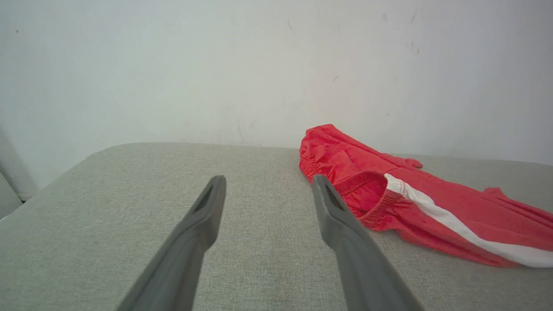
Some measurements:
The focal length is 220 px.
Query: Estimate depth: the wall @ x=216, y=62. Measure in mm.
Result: Its depth is about 510 mm.
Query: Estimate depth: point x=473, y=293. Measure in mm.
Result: Its depth is about 192 mm.
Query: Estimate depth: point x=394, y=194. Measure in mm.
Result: Its depth is about 218 mm.
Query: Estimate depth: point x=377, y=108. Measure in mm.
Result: Its depth is about 561 mm.
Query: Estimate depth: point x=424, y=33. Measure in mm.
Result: Its depth is about 466 mm.
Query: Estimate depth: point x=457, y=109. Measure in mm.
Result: Its depth is about 557 mm.
